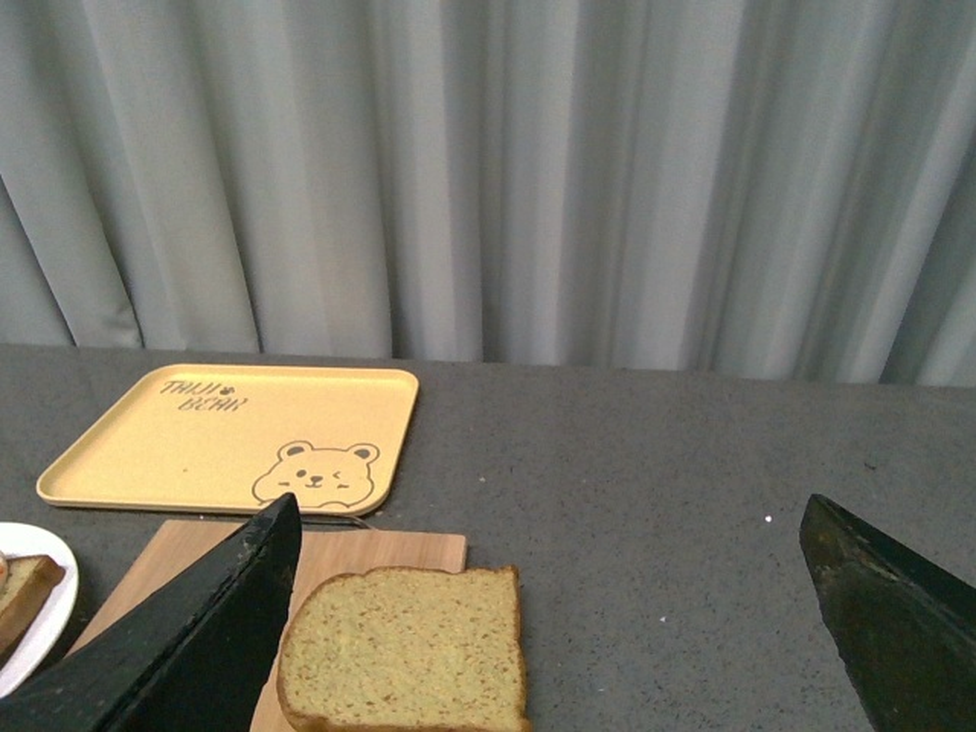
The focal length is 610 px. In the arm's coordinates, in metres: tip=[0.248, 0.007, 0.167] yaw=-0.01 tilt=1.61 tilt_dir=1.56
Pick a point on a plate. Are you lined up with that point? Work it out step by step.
Plate: at (58, 613)
Spot straight below the gripper: below the picture
Gap right in the picture ≈ -0.296 m
Gap up in the picture ≈ 0.195 m
Picture right, in the arm's axes = (cos(yaw), sin(yaw)) = (cos(-0.01), sin(-0.01)) = (1.000, -0.010)
Picture up, in the arm's axes = (-sin(yaw), cos(yaw)) = (0.010, 1.000)
Move = gap right · picture right + gap up · picture up = -0.296 · (1.000, -0.010) + 0.195 · (0.010, 1.000) = (-0.294, 0.198) m
Target = tip + move = (0.248, 0.007) + (-0.294, 0.198) = (-0.046, 0.205) m
Distance to move = √((-0.294)² + 0.198²) = 0.354 m
Lined up (within 0.02 m)? 0.354 ≥ 0.02, so no
